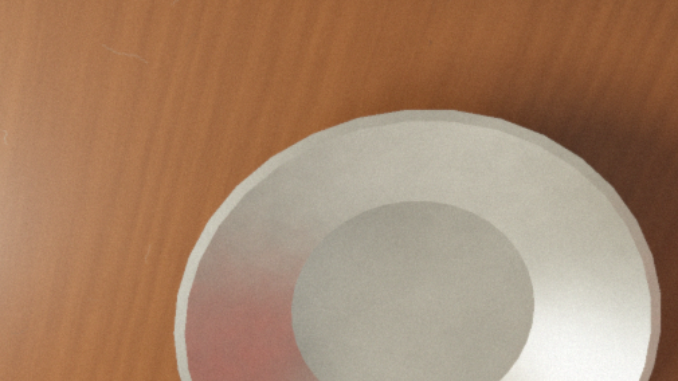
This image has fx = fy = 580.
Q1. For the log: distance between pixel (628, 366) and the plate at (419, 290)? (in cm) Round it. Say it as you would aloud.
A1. seven centimetres

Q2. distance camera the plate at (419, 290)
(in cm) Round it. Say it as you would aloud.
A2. nineteen centimetres

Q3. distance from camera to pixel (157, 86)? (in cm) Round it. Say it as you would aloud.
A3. seventeen centimetres

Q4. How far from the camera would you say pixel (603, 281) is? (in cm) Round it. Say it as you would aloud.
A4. seventeen centimetres

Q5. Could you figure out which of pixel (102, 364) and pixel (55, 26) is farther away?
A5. pixel (102, 364)

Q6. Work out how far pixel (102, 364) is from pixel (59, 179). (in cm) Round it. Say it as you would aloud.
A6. seven centimetres

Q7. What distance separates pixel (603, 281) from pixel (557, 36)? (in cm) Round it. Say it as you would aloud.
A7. seven centimetres

